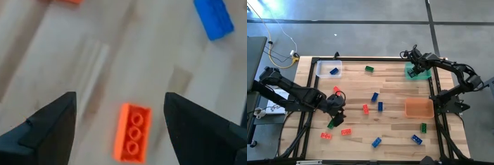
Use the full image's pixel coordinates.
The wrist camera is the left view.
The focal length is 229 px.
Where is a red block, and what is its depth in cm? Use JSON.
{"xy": [132, 132], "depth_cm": 27.2}
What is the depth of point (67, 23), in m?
0.274
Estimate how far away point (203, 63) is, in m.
0.326
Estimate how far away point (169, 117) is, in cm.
10.1
